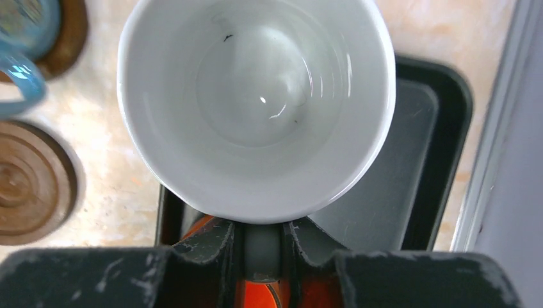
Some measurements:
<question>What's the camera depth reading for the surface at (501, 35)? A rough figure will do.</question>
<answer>0.24 metres.</answer>
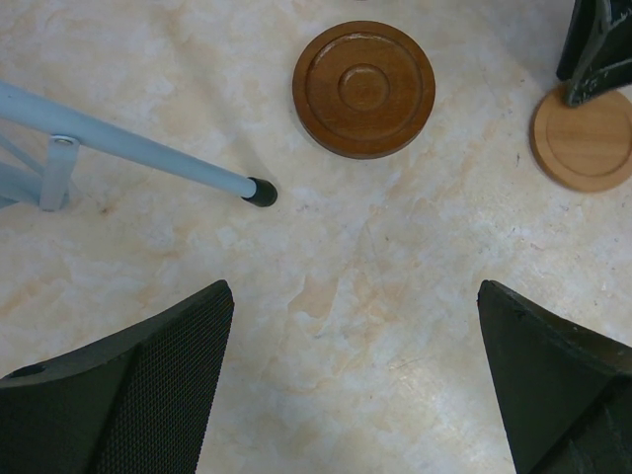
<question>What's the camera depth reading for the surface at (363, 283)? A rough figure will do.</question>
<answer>0.31 metres.</answer>
